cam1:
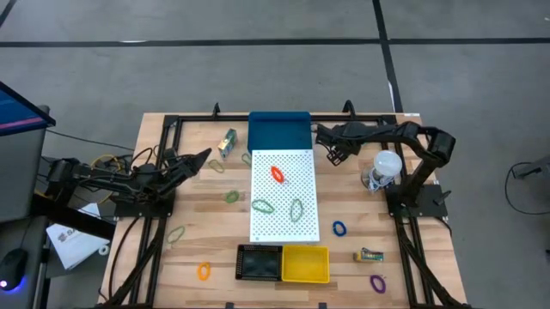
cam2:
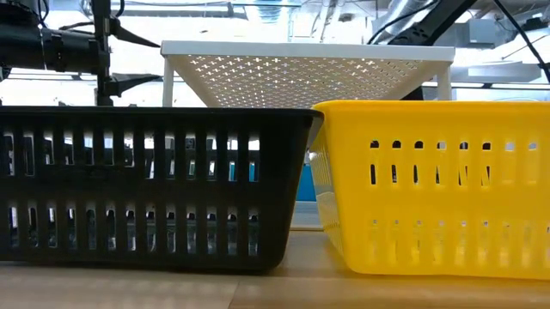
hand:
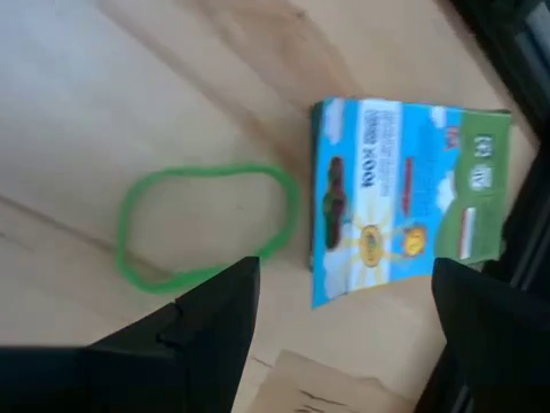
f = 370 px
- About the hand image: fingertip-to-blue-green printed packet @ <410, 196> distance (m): 0.06
